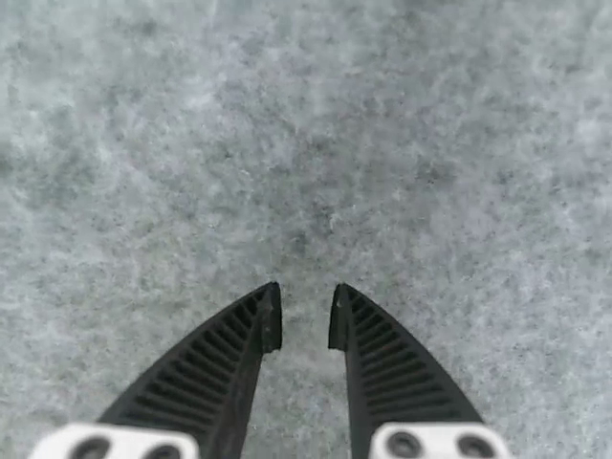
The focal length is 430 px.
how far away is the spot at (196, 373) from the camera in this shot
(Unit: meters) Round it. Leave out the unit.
0.09

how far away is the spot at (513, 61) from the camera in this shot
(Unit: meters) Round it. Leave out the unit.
0.14

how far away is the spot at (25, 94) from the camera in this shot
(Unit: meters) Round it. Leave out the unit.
0.13

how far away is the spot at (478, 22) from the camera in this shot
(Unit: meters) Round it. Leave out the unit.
0.13

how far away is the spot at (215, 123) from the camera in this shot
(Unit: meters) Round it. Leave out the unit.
0.13

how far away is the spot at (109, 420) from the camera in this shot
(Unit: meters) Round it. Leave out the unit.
0.08

